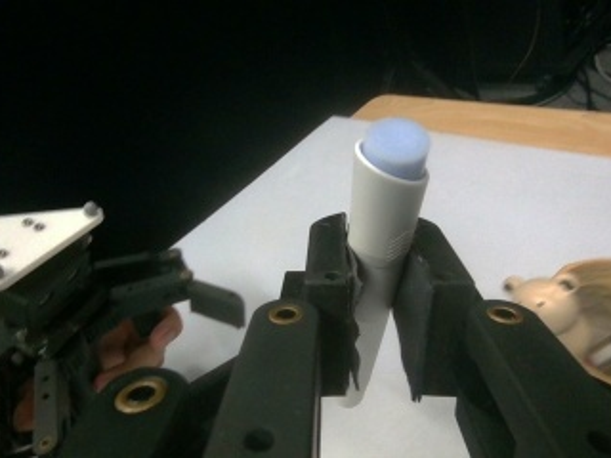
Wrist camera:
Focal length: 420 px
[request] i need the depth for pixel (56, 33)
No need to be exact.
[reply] 85 centimeters from the camera.
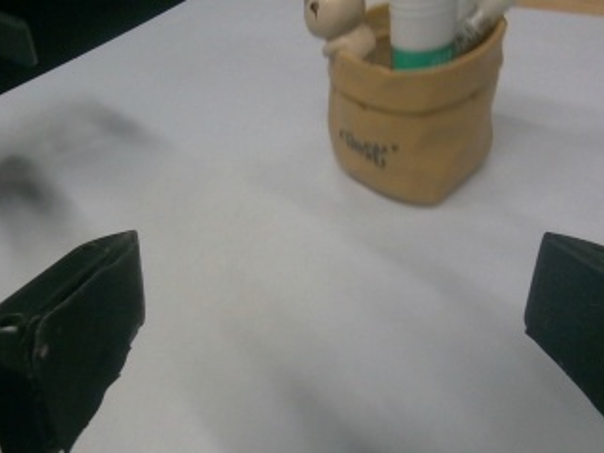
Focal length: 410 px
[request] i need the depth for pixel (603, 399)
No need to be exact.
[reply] 7 centimeters from the camera.
